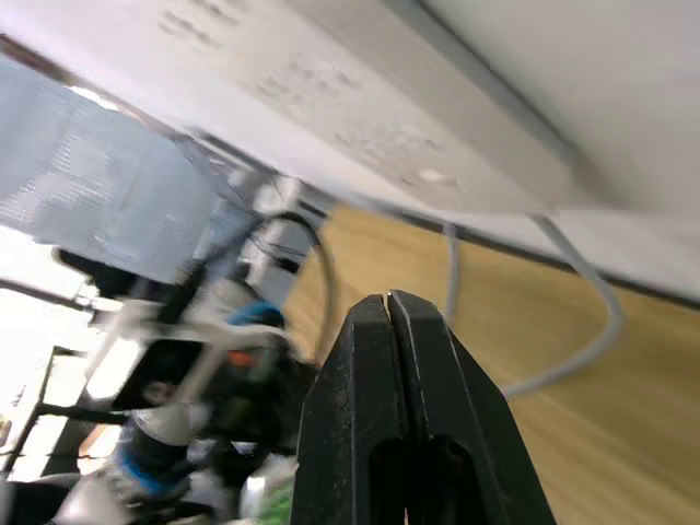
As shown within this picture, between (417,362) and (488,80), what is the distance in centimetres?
10.8

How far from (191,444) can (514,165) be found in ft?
0.90

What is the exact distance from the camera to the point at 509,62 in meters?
0.13

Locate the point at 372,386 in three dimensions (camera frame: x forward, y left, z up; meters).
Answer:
(0.065, -0.003, -0.019)

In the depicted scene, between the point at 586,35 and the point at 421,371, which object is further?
the point at 586,35

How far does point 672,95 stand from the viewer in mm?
115

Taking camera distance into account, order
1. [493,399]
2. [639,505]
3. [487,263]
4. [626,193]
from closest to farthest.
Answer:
[493,399] → [626,193] → [639,505] → [487,263]

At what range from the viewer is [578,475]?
0.907ft

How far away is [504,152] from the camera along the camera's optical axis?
147 millimetres

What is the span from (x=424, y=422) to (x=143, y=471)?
30.1 centimetres

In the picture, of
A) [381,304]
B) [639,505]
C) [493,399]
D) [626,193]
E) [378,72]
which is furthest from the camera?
[639,505]

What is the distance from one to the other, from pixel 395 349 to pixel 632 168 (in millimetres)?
138

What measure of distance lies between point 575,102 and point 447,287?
0.998 feet

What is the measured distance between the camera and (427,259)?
0.47m

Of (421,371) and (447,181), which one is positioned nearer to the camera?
(421,371)

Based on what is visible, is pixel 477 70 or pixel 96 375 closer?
pixel 477 70

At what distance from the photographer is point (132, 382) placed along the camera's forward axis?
206 millimetres

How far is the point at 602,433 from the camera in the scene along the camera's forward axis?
27.3 cm

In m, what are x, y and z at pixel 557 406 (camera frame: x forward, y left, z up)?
(0.300, -0.146, -0.103)

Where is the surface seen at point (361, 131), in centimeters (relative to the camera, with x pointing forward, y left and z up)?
(17.9, -0.5, 5.4)

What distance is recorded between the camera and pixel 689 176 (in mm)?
146

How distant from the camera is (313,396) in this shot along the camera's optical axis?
0.07 meters

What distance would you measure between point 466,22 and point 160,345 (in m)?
0.19
